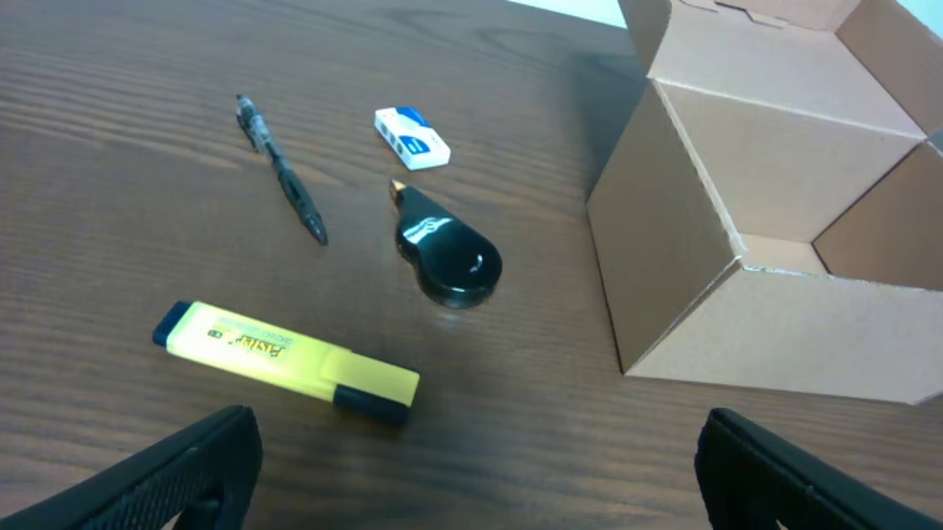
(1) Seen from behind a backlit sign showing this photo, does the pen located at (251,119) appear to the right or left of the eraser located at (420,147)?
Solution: right
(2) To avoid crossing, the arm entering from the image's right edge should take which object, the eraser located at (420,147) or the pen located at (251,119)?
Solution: the eraser
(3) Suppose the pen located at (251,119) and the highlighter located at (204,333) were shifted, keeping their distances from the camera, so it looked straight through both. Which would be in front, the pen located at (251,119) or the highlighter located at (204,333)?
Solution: the highlighter
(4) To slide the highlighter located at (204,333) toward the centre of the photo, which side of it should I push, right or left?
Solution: left
